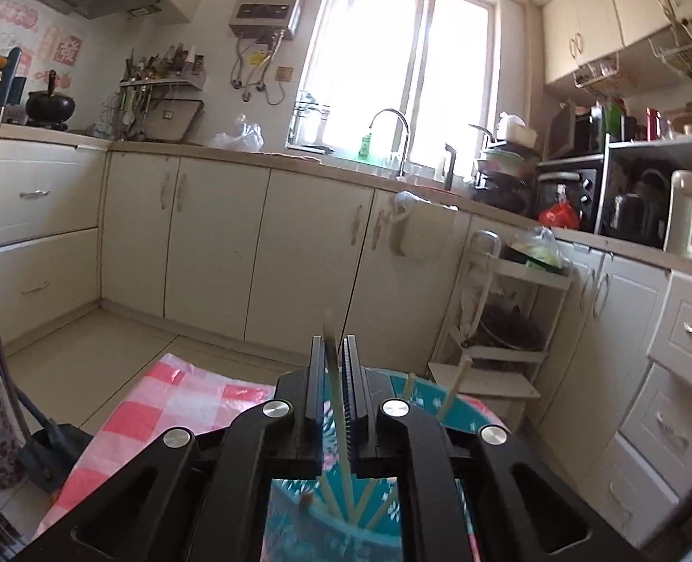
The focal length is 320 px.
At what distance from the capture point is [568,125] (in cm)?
109.8

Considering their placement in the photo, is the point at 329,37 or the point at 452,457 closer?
the point at 452,457

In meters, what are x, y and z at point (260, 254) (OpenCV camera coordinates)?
(-0.312, -0.096, 1.133)

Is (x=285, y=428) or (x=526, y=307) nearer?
(x=285, y=428)

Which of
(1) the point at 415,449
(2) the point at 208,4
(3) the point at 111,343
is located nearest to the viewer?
(1) the point at 415,449

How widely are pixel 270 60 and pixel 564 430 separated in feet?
6.96

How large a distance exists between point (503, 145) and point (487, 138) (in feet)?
0.56

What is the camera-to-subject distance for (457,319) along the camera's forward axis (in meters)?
1.15

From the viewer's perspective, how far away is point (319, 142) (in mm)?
1625

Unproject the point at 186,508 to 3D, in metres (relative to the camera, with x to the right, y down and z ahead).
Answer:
(-0.033, 0.050, 0.050)

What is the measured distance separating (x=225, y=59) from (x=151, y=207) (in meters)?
0.99

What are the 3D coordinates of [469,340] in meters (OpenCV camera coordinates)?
(0.379, 0.184, 0.921)

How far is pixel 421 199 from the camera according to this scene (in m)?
0.96

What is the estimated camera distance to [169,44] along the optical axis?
4.263 ft

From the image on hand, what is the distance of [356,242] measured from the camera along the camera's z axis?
3.685 feet

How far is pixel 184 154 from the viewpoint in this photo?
1030 millimetres

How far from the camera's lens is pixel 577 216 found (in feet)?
3.52

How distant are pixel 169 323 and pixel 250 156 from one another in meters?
0.78

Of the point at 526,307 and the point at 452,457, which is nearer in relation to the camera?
the point at 452,457

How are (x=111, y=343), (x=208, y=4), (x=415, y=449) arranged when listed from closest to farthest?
(x=415, y=449) → (x=111, y=343) → (x=208, y=4)

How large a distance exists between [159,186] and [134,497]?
1285mm

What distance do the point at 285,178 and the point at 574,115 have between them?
4.418 feet

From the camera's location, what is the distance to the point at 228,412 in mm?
331
